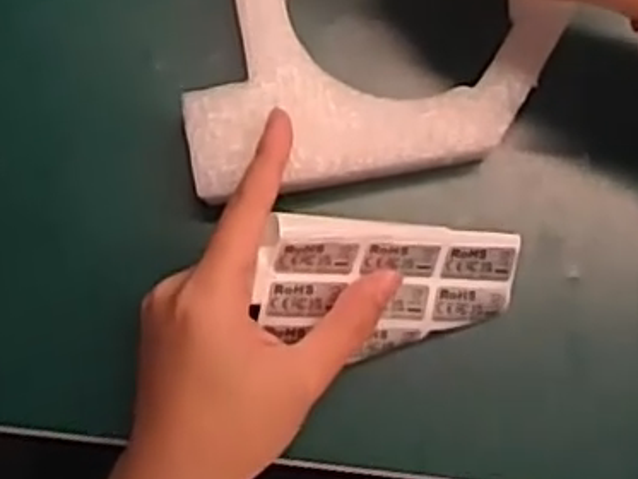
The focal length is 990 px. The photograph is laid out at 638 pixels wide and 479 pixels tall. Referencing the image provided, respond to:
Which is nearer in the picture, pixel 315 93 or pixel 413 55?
pixel 315 93

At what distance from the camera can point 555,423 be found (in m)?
0.430

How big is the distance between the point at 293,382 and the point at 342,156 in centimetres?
9.1

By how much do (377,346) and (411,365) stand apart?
0.033 meters

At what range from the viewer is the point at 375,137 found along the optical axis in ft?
1.290

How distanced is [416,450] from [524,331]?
69mm

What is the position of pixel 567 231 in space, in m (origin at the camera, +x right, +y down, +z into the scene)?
(0.108, -0.003, 0.425)

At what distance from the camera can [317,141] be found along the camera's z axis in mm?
392

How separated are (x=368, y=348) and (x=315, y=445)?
5.0 cm

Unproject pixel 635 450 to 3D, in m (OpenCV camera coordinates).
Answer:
(0.136, 0.091, 0.423)

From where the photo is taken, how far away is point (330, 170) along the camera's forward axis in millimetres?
393

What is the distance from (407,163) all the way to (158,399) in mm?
133

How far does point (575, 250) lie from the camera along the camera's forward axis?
0.424m

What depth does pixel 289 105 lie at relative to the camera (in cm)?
39.3

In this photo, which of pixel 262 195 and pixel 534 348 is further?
pixel 534 348

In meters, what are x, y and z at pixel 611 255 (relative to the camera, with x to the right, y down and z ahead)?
(0.127, 0.007, 0.423)

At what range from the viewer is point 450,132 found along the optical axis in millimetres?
393

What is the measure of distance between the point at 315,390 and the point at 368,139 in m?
0.101

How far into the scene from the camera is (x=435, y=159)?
39.5cm

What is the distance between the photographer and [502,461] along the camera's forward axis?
0.429 m

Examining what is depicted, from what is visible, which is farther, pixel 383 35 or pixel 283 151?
pixel 383 35
